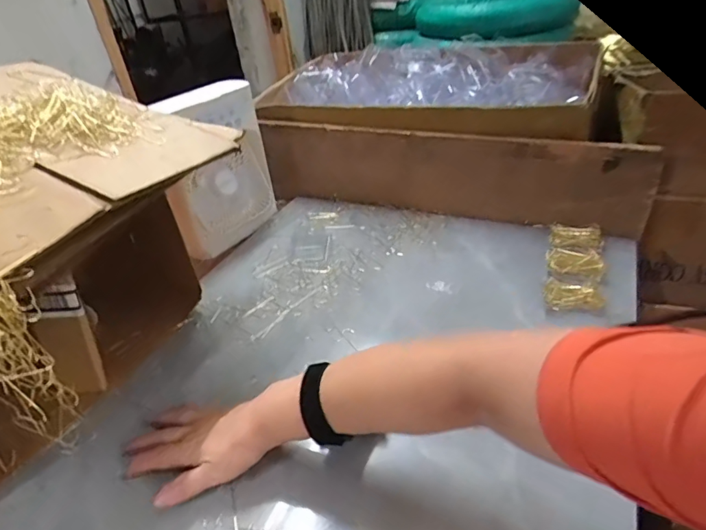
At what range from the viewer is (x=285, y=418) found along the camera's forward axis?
422 mm

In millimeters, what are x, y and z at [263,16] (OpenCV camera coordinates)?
(-313, -873, 1680)

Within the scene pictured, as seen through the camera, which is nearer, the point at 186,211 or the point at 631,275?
the point at 631,275

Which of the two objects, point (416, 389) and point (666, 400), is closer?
point (666, 400)

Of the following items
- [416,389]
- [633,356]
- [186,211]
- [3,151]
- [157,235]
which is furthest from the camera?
[186,211]

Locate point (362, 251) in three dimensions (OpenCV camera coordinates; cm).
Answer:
(1.6, -2.2, 79.6)

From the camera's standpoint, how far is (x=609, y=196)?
764 millimetres

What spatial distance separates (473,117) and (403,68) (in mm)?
344

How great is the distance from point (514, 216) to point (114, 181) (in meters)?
0.707

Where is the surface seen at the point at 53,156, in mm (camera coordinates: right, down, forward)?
(-280, -101, 447)

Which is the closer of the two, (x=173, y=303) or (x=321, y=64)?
(x=173, y=303)

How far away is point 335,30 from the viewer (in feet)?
5.748

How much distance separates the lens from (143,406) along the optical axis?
558 millimetres

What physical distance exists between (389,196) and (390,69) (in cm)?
28.7

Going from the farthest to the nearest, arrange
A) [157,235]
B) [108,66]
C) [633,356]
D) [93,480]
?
[108,66] > [157,235] > [93,480] > [633,356]

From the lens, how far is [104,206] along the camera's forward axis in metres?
0.404

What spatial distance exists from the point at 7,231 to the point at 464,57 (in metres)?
0.847

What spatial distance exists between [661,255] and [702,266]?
0.212 ft

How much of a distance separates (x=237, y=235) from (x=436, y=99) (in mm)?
496

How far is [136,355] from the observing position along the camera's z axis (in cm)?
62.1

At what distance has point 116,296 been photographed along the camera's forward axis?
619mm

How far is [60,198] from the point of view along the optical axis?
403 mm

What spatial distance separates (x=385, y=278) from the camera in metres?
0.744
